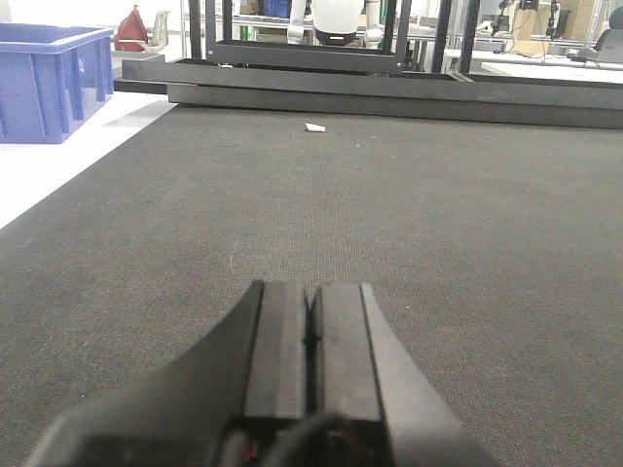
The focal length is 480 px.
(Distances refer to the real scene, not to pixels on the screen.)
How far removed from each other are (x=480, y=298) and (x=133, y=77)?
2.762ft

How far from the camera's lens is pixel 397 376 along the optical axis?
8.2 cm

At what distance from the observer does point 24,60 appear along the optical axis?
0.740 m

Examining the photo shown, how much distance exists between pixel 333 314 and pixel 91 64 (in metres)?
1.035

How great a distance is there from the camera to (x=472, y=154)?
77.0 cm

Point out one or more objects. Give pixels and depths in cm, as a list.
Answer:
- small white scrap (313, 127): 85.1 cm
- blue crate (49, 79): 76.7 cm

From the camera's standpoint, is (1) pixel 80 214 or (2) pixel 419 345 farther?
(1) pixel 80 214

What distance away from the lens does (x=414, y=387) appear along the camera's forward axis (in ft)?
0.260

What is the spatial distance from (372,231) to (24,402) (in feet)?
1.080

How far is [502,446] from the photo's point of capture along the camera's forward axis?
251 millimetres

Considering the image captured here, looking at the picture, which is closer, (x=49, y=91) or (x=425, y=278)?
(x=425, y=278)

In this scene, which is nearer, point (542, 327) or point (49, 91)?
point (542, 327)

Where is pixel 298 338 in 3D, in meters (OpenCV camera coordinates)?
(-0.001, 0.024, 0.090)

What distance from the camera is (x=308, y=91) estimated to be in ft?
3.173

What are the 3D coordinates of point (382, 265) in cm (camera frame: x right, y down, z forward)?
(7.1, 5.0, 42.3)

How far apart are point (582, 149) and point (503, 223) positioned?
0.411 m

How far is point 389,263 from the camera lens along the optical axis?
0.426m

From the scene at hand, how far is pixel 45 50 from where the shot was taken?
0.729 meters
